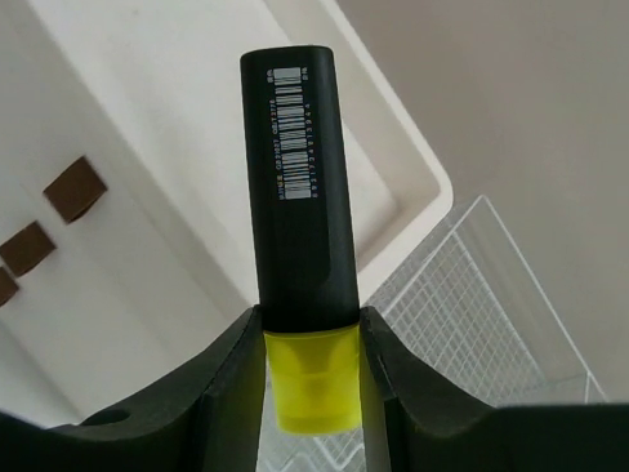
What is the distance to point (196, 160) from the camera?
0.267 metres

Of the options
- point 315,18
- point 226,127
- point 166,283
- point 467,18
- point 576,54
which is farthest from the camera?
point 467,18

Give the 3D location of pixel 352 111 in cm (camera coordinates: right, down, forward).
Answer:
(2.7, -8.9, 36.8)

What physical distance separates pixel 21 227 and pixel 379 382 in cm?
29.4

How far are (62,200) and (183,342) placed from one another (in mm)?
96

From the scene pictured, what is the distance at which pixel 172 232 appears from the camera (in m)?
0.240

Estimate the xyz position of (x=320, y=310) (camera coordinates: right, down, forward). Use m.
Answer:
(0.002, 0.019, 0.128)

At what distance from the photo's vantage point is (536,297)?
0.515 meters

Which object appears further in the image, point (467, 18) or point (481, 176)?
point (481, 176)

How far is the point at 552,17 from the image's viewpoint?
42.6cm

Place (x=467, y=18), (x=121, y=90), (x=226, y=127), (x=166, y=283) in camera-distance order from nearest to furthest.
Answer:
(x=121, y=90)
(x=166, y=283)
(x=226, y=127)
(x=467, y=18)

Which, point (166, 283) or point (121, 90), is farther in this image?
point (166, 283)

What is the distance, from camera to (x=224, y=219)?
0.860 feet

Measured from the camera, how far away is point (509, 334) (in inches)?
21.22

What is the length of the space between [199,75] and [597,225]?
39.1 centimetres

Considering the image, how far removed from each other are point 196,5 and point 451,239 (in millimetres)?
336

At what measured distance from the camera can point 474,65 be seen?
1.557ft

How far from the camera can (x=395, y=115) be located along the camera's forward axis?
35.8cm

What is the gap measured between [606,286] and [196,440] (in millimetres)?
529

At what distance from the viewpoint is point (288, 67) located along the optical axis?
0.407 ft

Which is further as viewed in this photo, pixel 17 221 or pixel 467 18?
pixel 467 18

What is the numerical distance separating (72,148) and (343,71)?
0.624ft

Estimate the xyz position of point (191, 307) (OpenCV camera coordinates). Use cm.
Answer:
(-6.2, 3.6, 26.0)
